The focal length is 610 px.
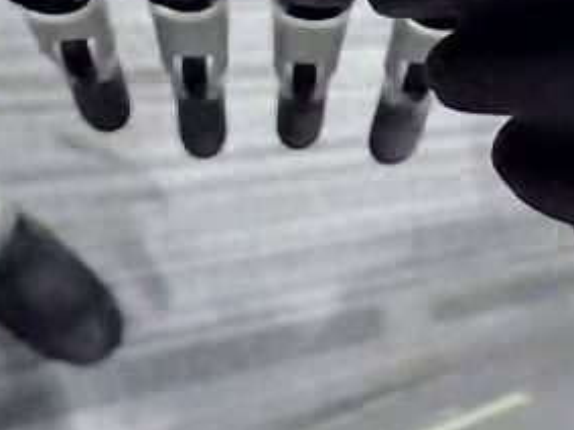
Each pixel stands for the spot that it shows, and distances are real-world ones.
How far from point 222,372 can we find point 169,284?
0.081 meters

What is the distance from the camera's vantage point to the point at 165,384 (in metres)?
0.451

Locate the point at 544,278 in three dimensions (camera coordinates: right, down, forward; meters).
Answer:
(0.244, 0.063, 0.593)

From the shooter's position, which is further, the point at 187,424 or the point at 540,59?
the point at 187,424

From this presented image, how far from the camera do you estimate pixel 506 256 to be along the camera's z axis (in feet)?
1.910

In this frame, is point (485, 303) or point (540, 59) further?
point (485, 303)

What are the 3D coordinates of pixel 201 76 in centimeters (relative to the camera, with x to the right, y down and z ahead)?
(-2.4, -3.8, 17.3)

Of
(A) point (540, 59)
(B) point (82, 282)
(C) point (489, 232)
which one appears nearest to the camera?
(A) point (540, 59)

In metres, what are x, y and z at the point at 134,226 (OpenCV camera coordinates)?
(-0.120, 0.009, 0.475)

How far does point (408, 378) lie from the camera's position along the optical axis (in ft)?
1.693

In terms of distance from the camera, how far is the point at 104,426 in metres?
0.427

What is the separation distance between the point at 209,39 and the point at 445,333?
434 millimetres

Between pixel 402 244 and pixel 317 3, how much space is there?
42.7 cm

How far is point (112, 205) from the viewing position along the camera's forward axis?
0.472m

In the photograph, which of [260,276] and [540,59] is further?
[260,276]

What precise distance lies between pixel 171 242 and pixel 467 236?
0.273 metres

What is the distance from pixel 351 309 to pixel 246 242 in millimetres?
107

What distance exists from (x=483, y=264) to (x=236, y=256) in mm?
235

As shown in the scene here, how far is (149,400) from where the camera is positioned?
1.456 ft

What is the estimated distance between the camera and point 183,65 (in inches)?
6.67

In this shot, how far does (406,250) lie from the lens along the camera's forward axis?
1.794 ft

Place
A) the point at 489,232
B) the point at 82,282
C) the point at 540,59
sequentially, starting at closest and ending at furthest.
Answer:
the point at 540,59 < the point at 82,282 < the point at 489,232

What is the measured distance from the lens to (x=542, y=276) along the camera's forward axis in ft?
1.945
